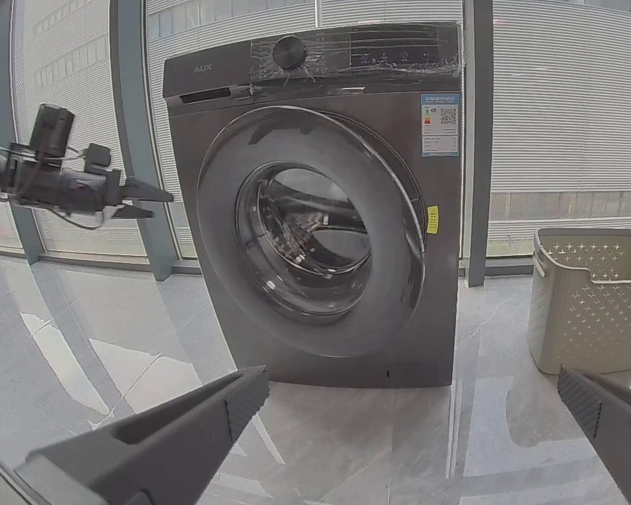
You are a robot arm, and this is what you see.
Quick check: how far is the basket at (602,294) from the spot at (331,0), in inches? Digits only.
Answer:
50.2
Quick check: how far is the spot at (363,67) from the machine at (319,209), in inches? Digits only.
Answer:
11.1
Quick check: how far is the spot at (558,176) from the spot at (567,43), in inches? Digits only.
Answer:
20.3
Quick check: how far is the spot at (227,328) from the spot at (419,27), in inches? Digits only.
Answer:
31.2
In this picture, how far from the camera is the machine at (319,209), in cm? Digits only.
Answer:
62.5
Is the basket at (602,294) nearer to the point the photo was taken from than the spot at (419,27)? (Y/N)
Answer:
N.
